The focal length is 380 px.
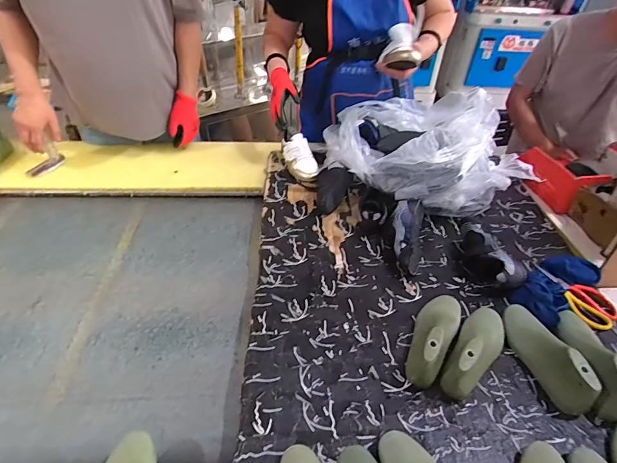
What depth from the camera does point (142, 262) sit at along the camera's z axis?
3.062 ft

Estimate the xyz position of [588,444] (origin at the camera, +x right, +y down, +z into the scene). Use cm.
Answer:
(46.6, 35.4, 62.6)

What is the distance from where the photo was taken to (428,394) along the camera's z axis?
66.5 centimetres

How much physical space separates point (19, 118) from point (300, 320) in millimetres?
950

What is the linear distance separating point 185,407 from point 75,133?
102.1 cm

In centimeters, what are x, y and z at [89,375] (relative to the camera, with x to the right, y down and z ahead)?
(-41.8, 27.6, 71.9)

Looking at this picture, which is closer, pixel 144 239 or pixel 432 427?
pixel 432 427

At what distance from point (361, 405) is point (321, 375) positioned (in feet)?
0.280

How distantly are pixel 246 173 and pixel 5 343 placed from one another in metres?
0.712

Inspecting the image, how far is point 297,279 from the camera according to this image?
2.773ft

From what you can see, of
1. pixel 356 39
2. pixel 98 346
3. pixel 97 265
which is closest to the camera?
pixel 98 346

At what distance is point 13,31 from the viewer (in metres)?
0.998

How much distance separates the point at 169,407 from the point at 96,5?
0.980 meters

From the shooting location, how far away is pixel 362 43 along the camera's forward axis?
3.647ft

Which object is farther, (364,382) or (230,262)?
(230,262)

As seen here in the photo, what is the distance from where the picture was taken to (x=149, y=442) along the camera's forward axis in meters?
0.569

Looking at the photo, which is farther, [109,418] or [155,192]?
[155,192]

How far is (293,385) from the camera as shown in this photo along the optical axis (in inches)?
26.04

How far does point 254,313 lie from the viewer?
30.47 inches

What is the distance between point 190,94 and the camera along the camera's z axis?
118.4 cm

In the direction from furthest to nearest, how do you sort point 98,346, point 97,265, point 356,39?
point 356,39
point 97,265
point 98,346

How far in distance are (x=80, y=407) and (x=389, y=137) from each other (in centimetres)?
94.8

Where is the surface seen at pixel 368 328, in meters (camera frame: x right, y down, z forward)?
(0.120, 0.195, 0.756)
